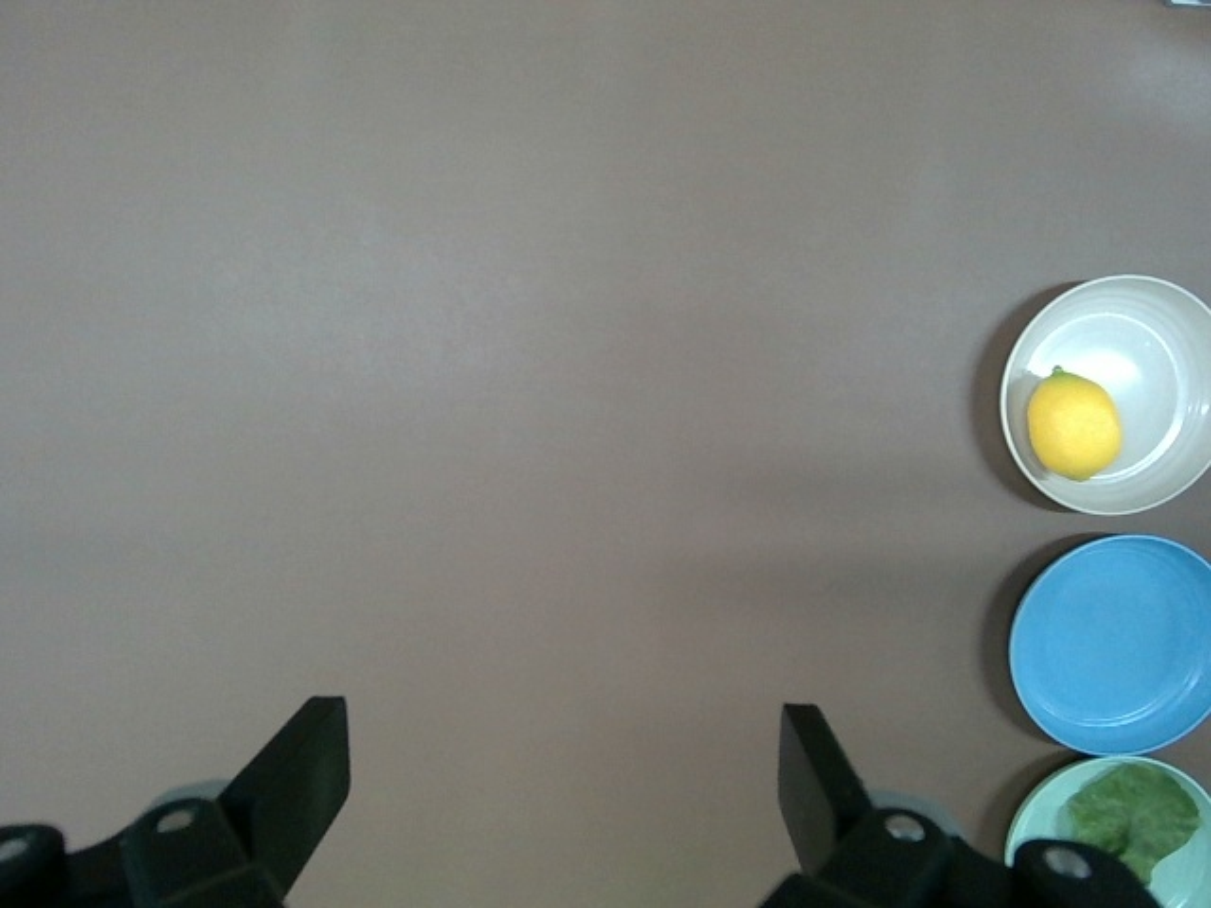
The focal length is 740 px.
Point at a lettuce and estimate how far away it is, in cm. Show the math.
Position in the image: (1132, 812)
Opposite edges: (1092, 779), (1172, 852)
Apparent span = √((1172 − 1092)² + (852 − 779)²) = 108 px
True span ≈ 9.2 cm
Distance = focal length × true span ÷ apparent span = 740 × 9.2 ÷ 108 = 63.0 cm
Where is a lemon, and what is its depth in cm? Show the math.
Position in the image: (1073, 424)
Opposite edges: (1030, 404), (1119, 449)
Apparent span = √((1119 − 1030)² + (449 − 404)²) = 100 px
True span ≈ 7.5 cm
Distance = focal length × true span ÷ apparent span = 740 × 7.5 ÷ 100 = 55.5 cm
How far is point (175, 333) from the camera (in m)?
0.606
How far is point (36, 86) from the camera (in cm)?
58.3
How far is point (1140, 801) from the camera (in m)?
0.651
